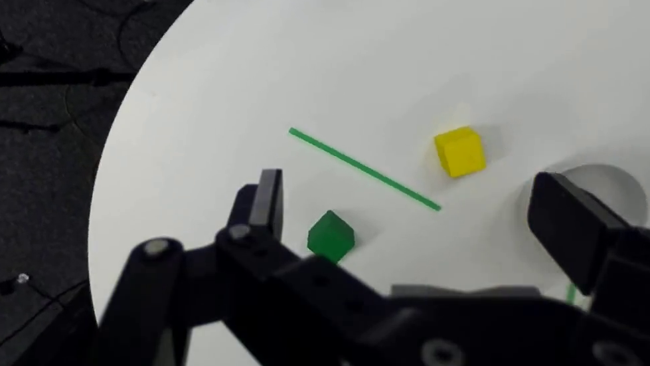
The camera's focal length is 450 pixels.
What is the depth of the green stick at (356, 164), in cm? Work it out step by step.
Real size ≈ 25.2 cm
Endpoints: (289, 128), (440, 209)
Apparent size = sqrt((440 - 289)^2 + (209 - 128)^2) = 171 px
Distance from the camera = focal length * real size / apparent size = 450 * 25.2 / 171 = 66.3 cm
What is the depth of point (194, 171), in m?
0.666
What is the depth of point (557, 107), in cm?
63.3
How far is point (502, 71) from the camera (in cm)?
62.2
